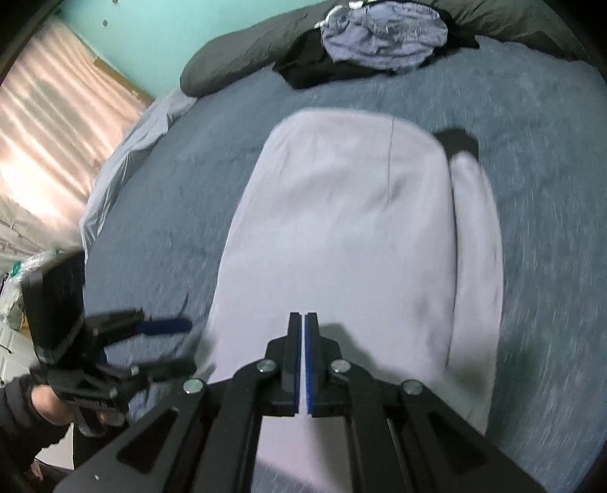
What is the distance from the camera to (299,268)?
17.0cm

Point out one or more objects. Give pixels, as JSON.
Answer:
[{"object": "crumpled blue garment", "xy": [383, 38]}]

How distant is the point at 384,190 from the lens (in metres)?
0.17

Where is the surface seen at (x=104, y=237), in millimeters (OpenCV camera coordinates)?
(-864, -99, 746)

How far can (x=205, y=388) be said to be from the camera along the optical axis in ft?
0.22

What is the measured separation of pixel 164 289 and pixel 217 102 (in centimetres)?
81.8

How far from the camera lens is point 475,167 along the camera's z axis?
144mm

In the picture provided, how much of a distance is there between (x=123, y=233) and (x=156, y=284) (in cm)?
41.6

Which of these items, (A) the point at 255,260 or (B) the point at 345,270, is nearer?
(B) the point at 345,270

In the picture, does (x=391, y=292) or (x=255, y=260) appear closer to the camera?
(x=391, y=292)

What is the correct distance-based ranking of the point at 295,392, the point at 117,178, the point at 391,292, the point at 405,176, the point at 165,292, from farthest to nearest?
the point at 117,178 > the point at 165,292 > the point at 405,176 > the point at 391,292 > the point at 295,392

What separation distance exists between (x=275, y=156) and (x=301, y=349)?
0.674ft

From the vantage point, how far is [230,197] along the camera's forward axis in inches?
14.53

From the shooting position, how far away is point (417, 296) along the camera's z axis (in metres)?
0.12

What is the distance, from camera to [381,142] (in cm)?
18.7

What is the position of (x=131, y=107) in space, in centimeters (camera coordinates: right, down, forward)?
(-140.6, -125.3, 121.8)

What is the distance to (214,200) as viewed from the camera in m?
0.39

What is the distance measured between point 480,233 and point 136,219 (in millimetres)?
795
